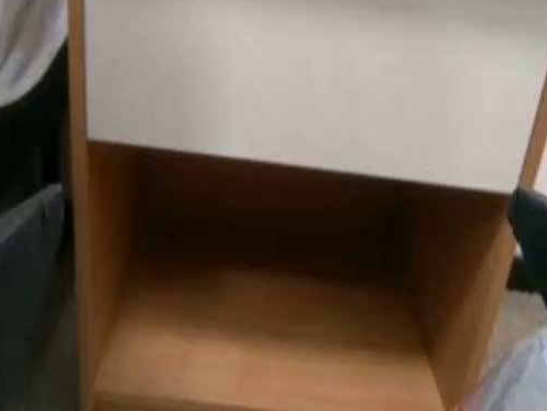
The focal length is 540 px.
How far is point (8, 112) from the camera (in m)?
0.435
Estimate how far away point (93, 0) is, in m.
0.408
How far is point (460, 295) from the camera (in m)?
0.551
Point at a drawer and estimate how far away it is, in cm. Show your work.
Position in the image: (252, 34)
Edges: (85, 14), (545, 74)
Size in the image = √((545 - 85)² + (74 - 14)²) = 464 px
Actual size ≈ 35.5 cm
Depth = focal length × actual size / size in the image = 540 × 35.5 / 464 = 41.3 cm
